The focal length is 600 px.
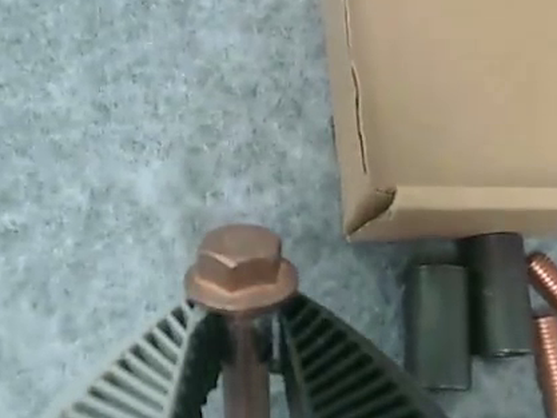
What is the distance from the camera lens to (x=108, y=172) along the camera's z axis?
177 millimetres

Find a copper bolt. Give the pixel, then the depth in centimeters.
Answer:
(243, 279), 10.5 centimeters

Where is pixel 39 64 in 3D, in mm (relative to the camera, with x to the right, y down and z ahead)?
(-71, -43, 185)

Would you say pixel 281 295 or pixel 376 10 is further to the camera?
pixel 376 10

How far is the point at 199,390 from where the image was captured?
10.3 centimetres

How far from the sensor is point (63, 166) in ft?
0.577

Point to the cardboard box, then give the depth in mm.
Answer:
(351,111), 162 mm

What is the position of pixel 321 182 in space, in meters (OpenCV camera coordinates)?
(0.013, -0.008, 0.186)

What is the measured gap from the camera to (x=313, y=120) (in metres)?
0.192

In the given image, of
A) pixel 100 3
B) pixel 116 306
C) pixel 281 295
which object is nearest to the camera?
pixel 281 295

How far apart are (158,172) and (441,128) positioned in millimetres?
91

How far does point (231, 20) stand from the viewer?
0.654 feet

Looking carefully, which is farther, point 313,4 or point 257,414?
point 313,4

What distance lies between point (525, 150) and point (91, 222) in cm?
13.8

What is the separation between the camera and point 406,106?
0.641 ft

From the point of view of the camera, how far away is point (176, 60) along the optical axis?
0.630 feet

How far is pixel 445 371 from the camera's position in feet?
0.522

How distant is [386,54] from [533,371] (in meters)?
0.109

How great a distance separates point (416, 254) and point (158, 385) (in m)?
0.108
